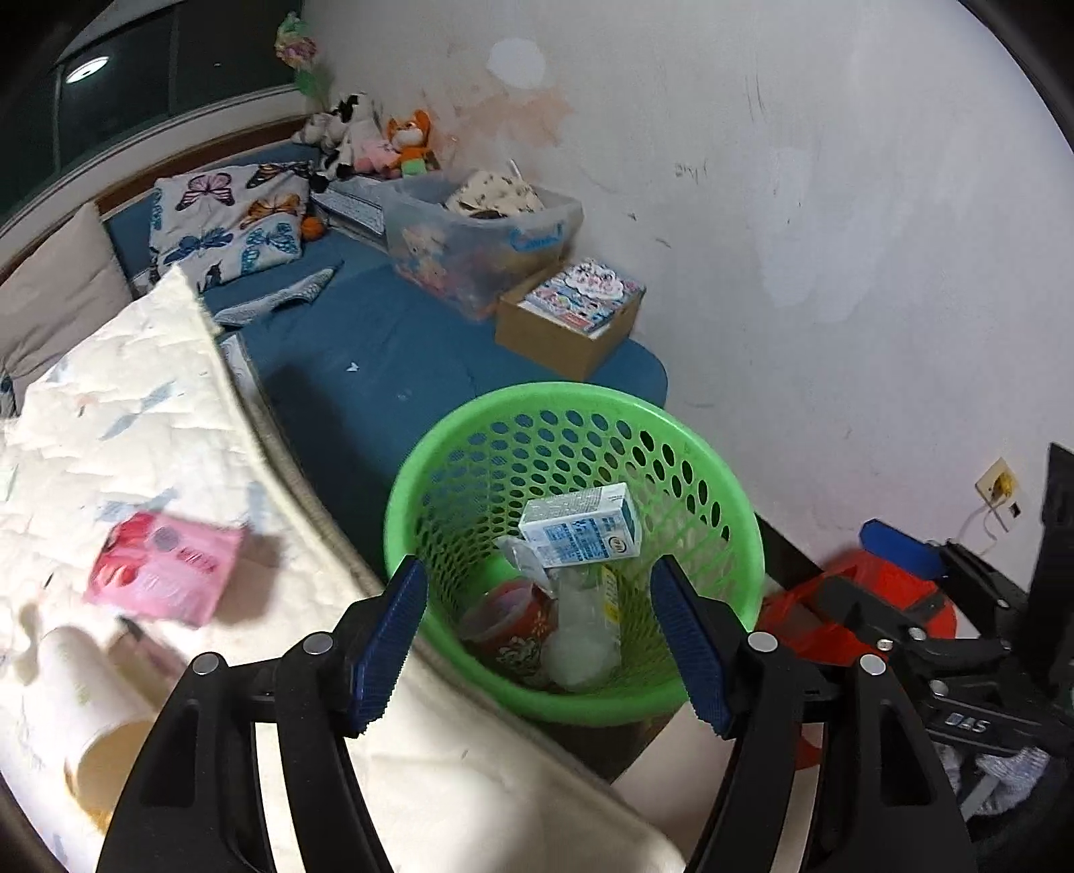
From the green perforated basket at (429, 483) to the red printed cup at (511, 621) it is 0.153 meters.
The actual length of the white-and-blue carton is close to 0.116 meters.
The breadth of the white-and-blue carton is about 0.075 meters.
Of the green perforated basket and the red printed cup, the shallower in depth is the green perforated basket.
